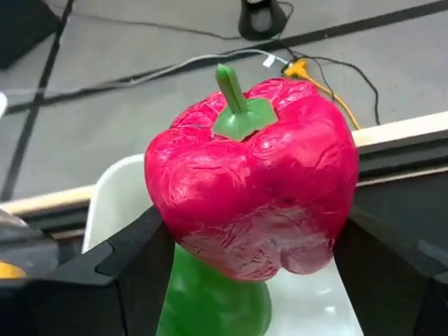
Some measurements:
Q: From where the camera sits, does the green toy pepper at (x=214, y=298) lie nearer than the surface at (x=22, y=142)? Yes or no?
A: Yes.
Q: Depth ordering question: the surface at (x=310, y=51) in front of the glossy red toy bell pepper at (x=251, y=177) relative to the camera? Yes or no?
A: No.
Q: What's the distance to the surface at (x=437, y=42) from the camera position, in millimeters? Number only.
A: 1271
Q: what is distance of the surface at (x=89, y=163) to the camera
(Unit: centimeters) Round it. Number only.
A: 144
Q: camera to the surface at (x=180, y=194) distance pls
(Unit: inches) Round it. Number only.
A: 3
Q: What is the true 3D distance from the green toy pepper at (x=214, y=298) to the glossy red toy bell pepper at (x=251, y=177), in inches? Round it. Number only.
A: 3
